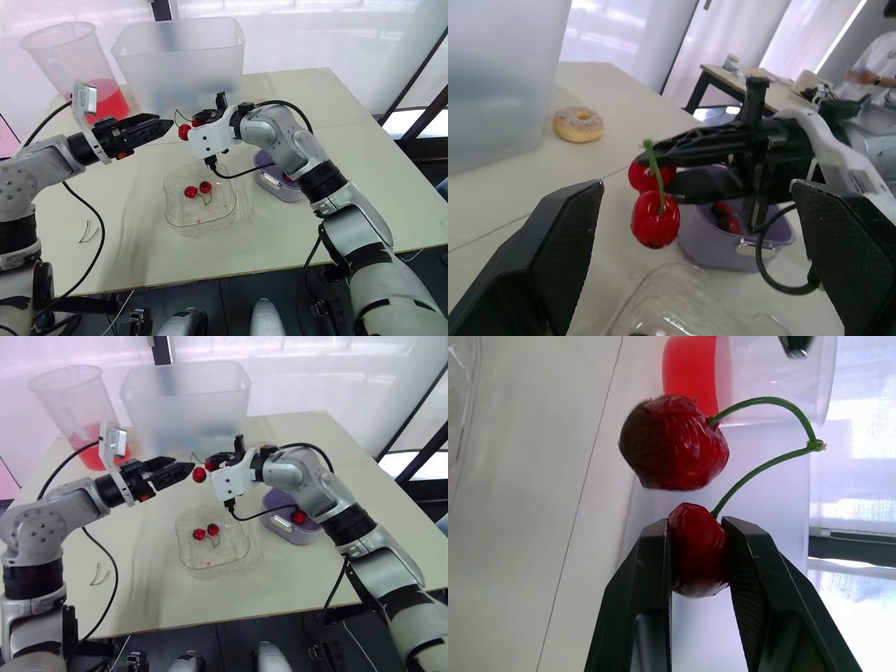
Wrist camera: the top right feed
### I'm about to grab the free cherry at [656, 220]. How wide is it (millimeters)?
About 24 mm

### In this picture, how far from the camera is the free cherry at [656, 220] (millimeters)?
About 136 mm

